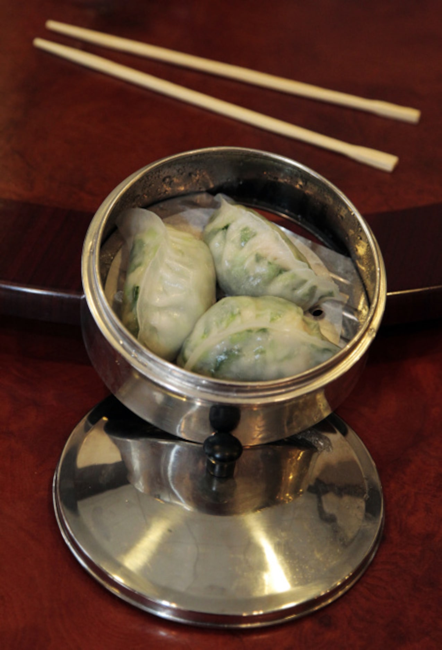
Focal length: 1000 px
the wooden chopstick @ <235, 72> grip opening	0.7 centimetres
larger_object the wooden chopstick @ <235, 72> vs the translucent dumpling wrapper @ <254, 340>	the wooden chopstick
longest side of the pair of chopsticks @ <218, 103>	23.6 centimetres
